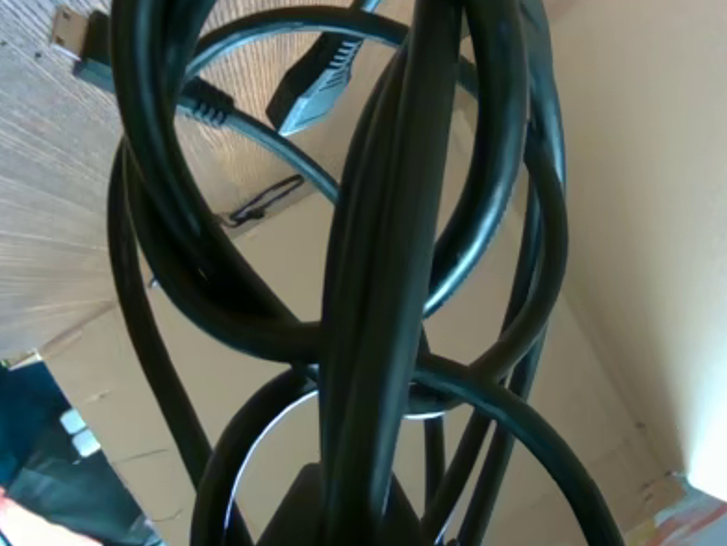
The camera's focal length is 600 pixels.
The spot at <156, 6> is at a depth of three inches.
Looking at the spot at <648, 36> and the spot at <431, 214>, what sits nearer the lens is the spot at <431, 214>.
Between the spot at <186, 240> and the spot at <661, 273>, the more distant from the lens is the spot at <661, 273>.
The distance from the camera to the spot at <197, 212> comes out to three inches.
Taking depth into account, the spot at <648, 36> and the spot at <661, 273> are thirteen inches apart.
